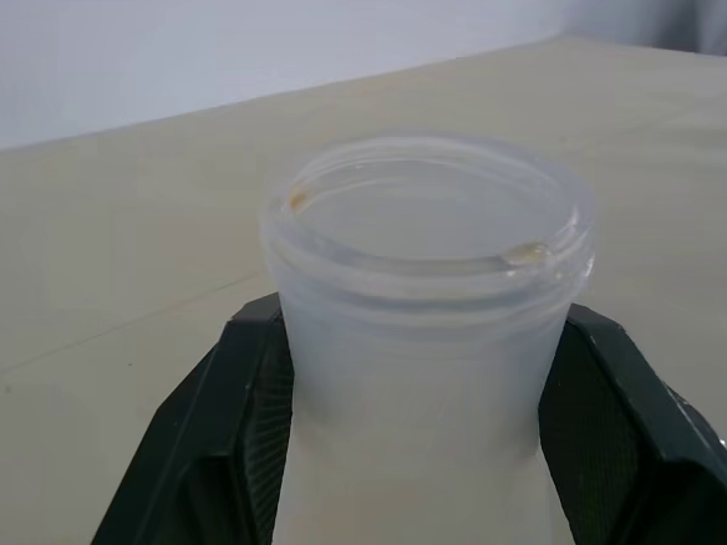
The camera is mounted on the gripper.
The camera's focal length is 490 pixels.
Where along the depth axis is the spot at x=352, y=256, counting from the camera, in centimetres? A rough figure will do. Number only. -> 7
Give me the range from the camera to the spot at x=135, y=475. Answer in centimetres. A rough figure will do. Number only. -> 6
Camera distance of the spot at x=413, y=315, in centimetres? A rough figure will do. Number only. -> 6
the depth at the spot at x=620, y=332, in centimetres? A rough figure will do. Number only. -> 7
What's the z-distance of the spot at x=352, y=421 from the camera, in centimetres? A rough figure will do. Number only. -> 8
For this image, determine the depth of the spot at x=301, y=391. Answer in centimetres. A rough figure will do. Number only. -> 8
